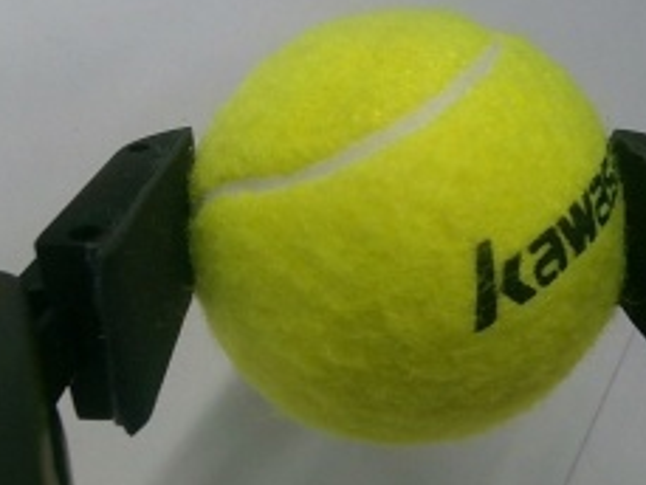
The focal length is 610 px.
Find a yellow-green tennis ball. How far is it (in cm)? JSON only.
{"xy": [407, 218], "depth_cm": 6.2}
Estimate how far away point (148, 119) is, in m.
0.19
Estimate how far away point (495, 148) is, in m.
0.06
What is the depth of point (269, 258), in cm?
6.7
